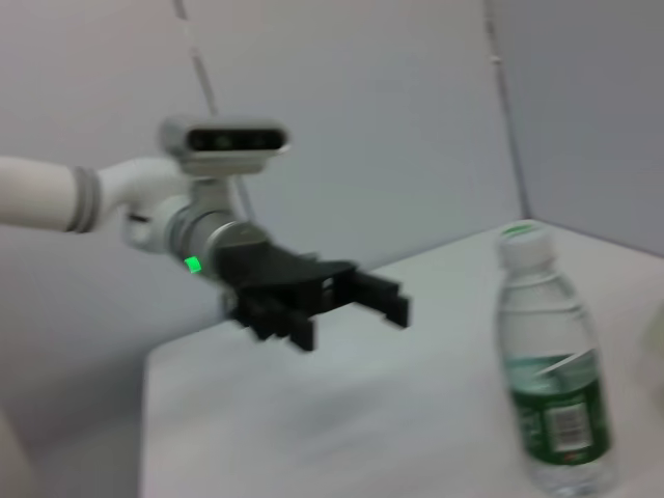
Comparing the point at (347, 344) with the point at (135, 348), the nearer to the camera is the point at (347, 344).
Looking through the camera, the point at (260, 479) is about 20.4 in away.
A straight line from the point at (540, 25) to the point at (396, 68) would be 7.6 in long.
